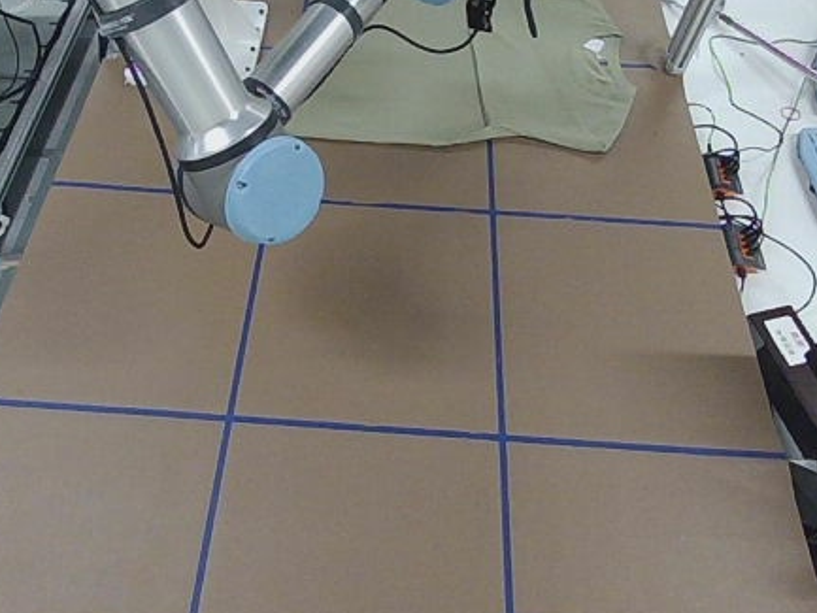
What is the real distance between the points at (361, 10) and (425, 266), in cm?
44.2
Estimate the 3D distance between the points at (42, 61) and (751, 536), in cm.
246.1
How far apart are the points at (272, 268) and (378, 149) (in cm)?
31.8
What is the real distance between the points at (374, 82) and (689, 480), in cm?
89.6
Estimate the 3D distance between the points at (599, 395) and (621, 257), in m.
0.260
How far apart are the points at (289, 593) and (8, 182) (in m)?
1.798
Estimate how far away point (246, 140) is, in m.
0.697
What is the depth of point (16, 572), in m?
0.907
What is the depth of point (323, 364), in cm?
106.9
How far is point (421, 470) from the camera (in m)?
0.980
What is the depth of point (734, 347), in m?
1.088
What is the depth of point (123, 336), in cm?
109.6
